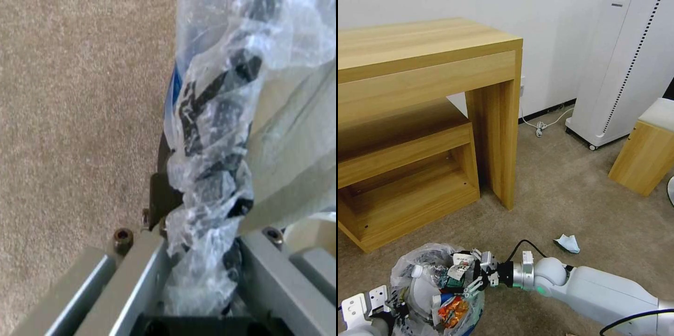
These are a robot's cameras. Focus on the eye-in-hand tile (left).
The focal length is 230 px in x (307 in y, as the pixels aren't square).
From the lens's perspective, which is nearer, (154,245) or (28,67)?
(154,245)

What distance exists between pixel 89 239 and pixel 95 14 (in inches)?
10.52

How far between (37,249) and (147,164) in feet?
0.611

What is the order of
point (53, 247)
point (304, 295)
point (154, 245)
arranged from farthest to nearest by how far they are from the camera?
point (53, 247)
point (154, 245)
point (304, 295)

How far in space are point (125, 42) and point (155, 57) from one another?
51 mm

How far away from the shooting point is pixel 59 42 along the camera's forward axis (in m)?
0.347

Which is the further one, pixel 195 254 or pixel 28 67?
pixel 28 67

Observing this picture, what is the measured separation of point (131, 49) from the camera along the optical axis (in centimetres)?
36.2

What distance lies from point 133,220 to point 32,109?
200 millimetres

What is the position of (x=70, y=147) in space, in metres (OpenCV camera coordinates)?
(-0.148, -0.022, 0.337)

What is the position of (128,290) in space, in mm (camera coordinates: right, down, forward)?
(-13, 31, 76)

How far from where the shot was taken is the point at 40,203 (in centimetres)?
32.4

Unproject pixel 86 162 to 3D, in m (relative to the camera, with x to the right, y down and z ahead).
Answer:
(-0.124, -0.006, 0.338)

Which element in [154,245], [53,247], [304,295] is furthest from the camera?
[53,247]

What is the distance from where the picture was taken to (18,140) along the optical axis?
1.070 ft

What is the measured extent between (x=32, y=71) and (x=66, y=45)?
0.197 feet

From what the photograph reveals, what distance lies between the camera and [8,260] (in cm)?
31.1

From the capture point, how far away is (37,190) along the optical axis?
32.4 cm

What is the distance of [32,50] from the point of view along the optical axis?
1.115 ft

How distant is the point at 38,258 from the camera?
317mm

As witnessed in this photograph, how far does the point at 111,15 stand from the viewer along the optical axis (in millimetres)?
362
